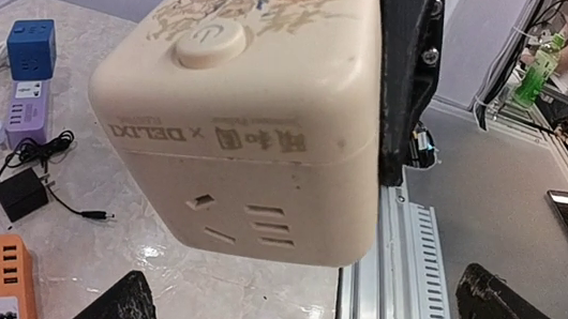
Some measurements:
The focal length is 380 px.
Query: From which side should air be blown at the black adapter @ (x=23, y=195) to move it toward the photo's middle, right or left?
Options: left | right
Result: left
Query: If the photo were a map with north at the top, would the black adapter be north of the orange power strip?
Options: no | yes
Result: yes
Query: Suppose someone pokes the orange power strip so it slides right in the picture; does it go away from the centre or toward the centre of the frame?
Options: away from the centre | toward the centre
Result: toward the centre
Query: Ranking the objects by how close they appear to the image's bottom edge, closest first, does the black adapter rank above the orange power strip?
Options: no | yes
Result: no
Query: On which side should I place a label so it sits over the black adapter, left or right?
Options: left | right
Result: left
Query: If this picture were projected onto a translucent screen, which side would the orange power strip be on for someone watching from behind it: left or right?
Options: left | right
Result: right
